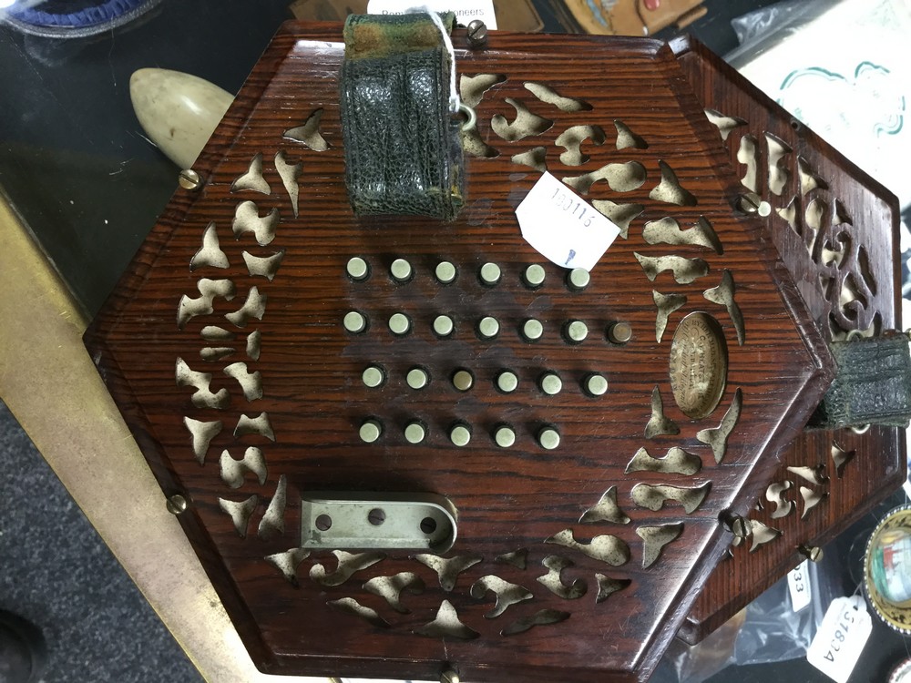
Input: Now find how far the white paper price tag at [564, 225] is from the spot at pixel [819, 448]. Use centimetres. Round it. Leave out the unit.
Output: 11
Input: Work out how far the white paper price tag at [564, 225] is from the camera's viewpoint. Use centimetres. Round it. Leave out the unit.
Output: 24
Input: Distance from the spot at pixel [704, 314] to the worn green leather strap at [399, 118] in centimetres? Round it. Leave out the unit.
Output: 9
